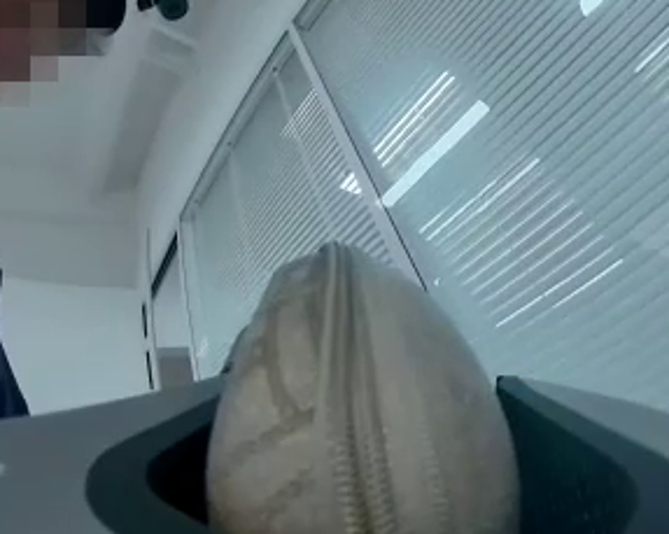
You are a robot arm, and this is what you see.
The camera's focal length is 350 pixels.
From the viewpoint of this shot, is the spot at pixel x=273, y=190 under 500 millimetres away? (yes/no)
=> no
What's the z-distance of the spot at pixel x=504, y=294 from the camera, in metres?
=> 0.477 metres
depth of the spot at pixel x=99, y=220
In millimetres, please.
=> 2218 millimetres
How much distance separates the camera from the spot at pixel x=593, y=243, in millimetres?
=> 378 millimetres
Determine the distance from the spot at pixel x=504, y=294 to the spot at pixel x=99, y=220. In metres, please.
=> 2.573 metres
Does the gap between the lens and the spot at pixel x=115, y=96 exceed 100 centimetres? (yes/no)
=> yes
